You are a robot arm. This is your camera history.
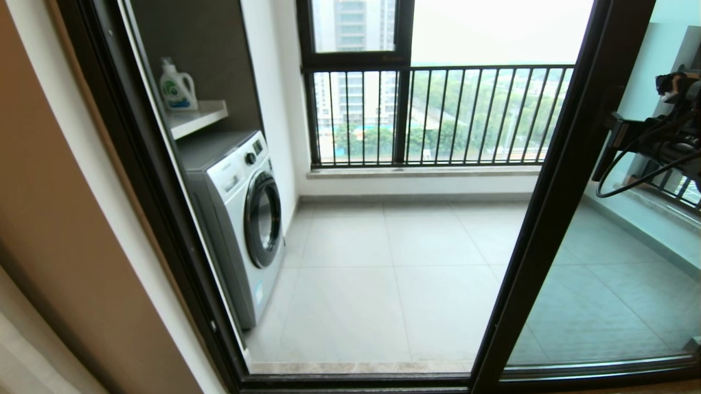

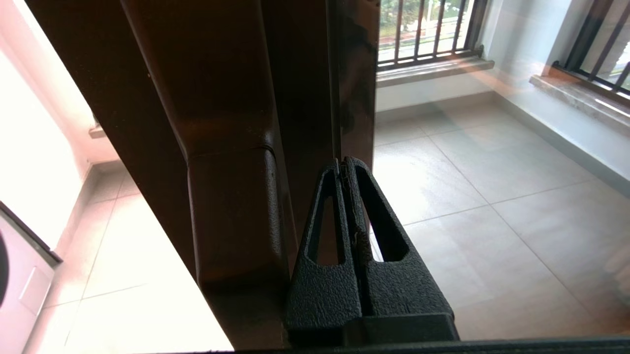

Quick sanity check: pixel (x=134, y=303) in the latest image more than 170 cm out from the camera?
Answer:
No.
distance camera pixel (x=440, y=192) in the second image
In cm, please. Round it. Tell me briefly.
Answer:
Somewhere near 152 cm.
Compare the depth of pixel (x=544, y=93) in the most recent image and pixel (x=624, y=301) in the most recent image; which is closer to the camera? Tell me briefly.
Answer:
Should be pixel (x=624, y=301) in the most recent image.
